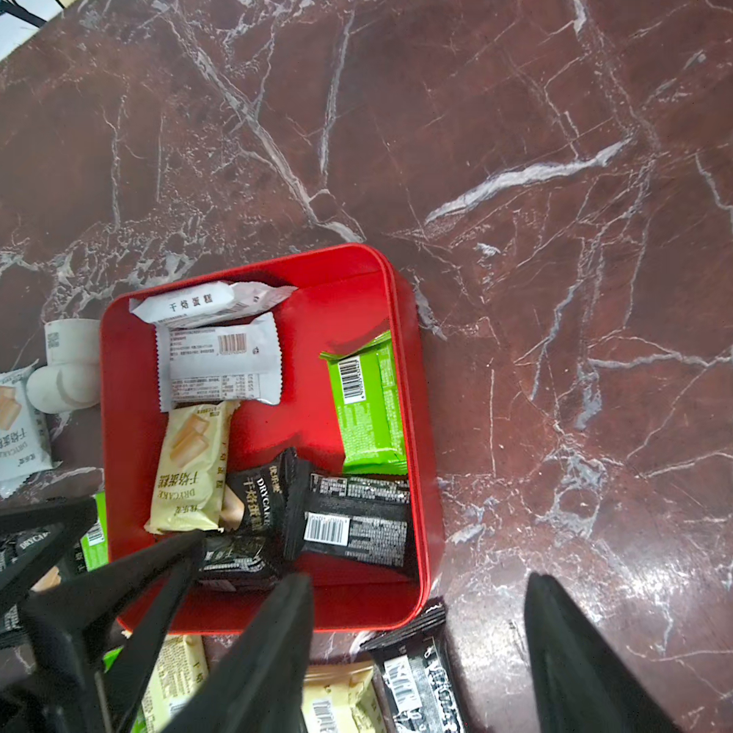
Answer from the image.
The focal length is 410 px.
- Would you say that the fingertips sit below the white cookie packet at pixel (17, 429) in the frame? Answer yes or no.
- Yes
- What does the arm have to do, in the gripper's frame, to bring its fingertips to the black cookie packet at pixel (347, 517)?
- Left: 0.043 m, down: 0.100 m and forward: 0.118 m
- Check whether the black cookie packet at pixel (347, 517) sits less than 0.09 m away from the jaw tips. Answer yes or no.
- No
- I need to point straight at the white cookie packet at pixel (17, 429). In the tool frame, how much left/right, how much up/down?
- Left: 0.309 m and down: 0.097 m
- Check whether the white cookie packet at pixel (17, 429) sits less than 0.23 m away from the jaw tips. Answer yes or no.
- No
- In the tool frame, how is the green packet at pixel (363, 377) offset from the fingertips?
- Left: 0.035 m, down: 0.035 m and forward: 0.162 m
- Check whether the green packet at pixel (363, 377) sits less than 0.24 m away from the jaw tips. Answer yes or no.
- Yes
